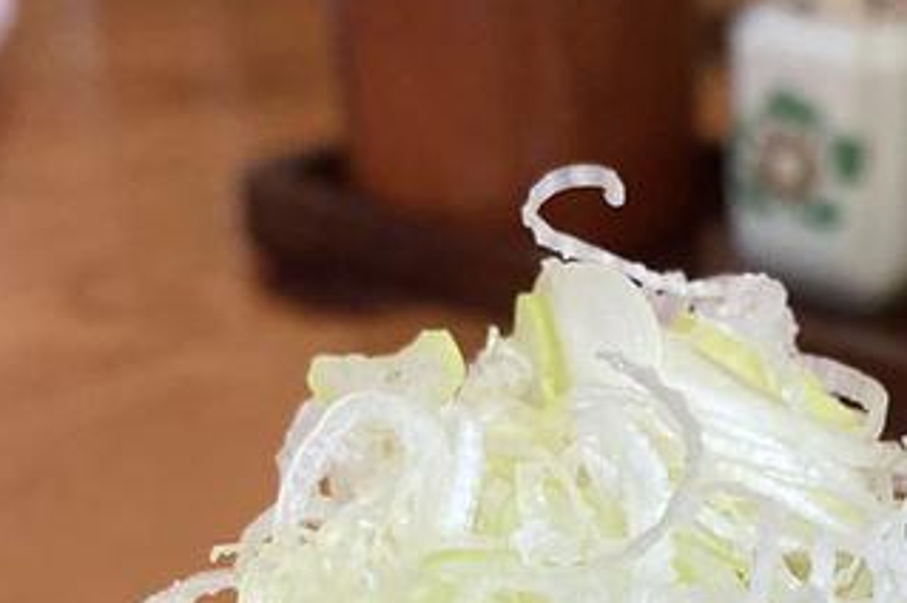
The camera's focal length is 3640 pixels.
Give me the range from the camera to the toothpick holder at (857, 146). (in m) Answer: The range from the camera to the toothpick holder at (857, 146) is 0.688 m.
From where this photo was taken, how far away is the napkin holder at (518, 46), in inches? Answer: The distance between the lens and the napkin holder at (518, 46) is 28.2 in.
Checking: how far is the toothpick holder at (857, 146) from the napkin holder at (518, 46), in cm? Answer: The distance from the toothpick holder at (857, 146) to the napkin holder at (518, 46) is 7.6 cm.
